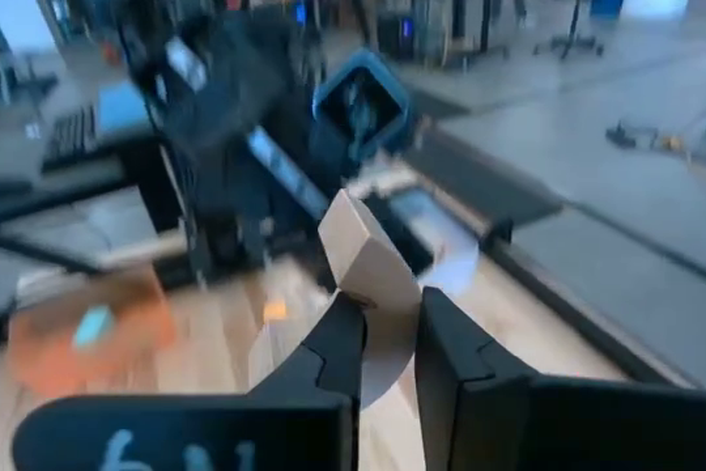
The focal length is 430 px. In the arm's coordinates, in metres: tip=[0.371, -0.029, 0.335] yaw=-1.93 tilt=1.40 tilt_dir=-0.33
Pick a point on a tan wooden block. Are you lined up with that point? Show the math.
Tan wooden block: pixel (366, 255)
Spot straight below the gripper: (374, 310)
Offset right in the image ≈ -0.001 m
Offset up in the image ≈ -0.004 m
Image right, in the arm's axes = (cos(yaw), sin(yaw)) = (cos(-1.93), sin(-1.93)) = (-0.352, -0.936)
Image up, in the arm's axes = (-sin(yaw), cos(yaw)) = (0.936, -0.352)
Move = offset right × image right + offset up × image up = -0.001 × (-0.352, -0.936) + (-0.004) × (0.936, -0.352) = (-0.003, 0.002) m
Target = tip + move = (0.371, -0.029) + (-0.003, 0.002) = (0.368, -0.027) m
Length of the move = √((-0.003)² + 0.002²) = 0.004 m
Lined up (within 0.02 m)? 0.004 < 0.02, so yes
